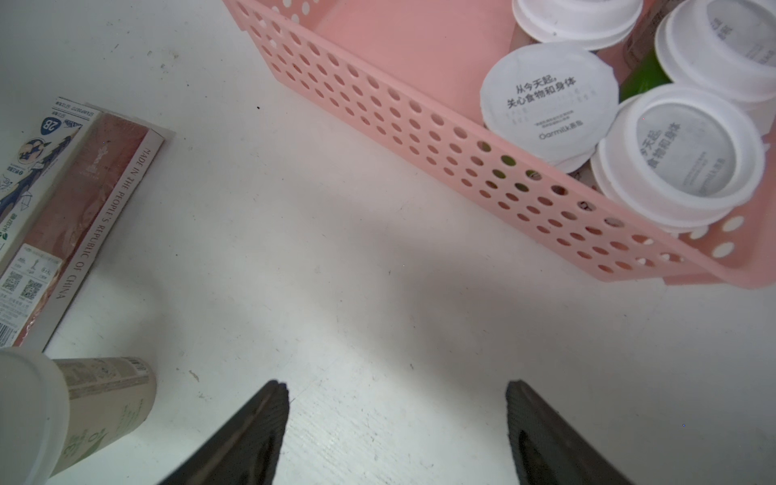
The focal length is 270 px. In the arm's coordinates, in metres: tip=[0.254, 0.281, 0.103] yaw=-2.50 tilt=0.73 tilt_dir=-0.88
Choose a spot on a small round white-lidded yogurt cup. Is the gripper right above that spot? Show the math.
Small round white-lidded yogurt cup: pixel (677, 162)
Spot straight below the gripper: (395, 359)
Error right in the picture: about 0.143 m
Error up in the picture: about 0.098 m
Picture right, in the arm's axes = (cos(yaw), sin(yaw)) = (cos(-2.50), sin(-2.50)) = (-0.801, -0.598)
Picture up, in the arm's axes = (-sin(yaw), cos(yaw)) = (0.598, -0.801)
Move = error right * picture right + error up * picture up = 0.143 * (-0.801, -0.598) + 0.098 * (0.598, -0.801) = (-0.056, -0.164) m
Goal = tip + move = (0.254, 0.281) + (-0.056, -0.164) = (0.198, 0.117) m
Length of the move = sqrt((-0.056)^2 + (-0.164)^2) = 0.173 m
Lined up (within 0.02 m)? 0.173 >= 0.02, so no
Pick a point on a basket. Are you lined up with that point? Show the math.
Basket: pixel (332, 46)
Spot straight below the gripper: (395, 359)
Error right in the picture: about -0.036 m
Error up in the picture: about 0.163 m
Picture right, in the arm's axes = (cos(yaw), sin(yaw)) = (cos(-2.50), sin(-2.50)) = (-0.801, -0.598)
Picture up, in the arm's axes = (-sin(yaw), cos(yaw)) = (0.598, -0.801)
Move = error right * picture right + error up * picture up = -0.036 * (-0.801, -0.598) + 0.163 * (0.598, -0.801) = (0.126, -0.109) m
Goal = tip + move = (0.254, 0.281) + (0.126, -0.109) = (0.380, 0.172) m
Length of the move = sqrt(0.126^2 + (-0.109)^2) = 0.167 m
Lined up (within 0.02 m)? 0.167 >= 0.02, so no
